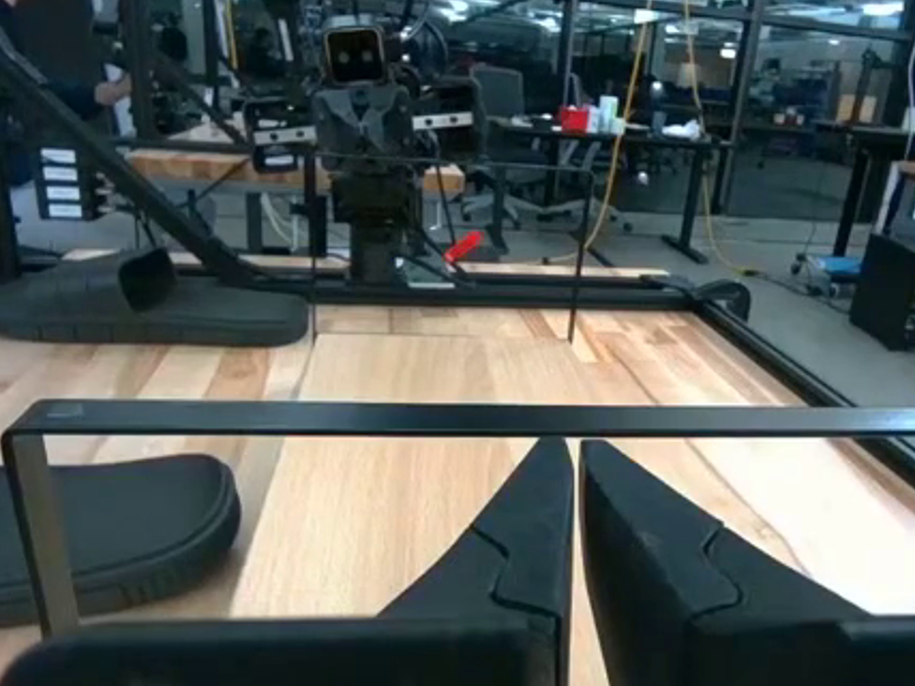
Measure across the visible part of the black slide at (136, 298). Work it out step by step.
Physical size: about 8.0 cm
Edges: (136, 341), (138, 251)
Size in pixels = sqrt((138 - 136)^2 + (341 - 251)^2) = 90 px
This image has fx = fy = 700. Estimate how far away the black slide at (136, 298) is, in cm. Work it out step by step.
Depth = focal length * physical size / size in pixels = 700 * 8.0 / 90 = 62.2 cm
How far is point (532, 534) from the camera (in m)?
0.073
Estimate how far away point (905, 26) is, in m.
4.627
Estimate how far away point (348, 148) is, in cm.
53.0
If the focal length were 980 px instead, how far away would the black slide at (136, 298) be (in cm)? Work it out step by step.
Depth = focal length * physical size / size in pixels = 980 * 8.0 / 90 = 87.1 cm
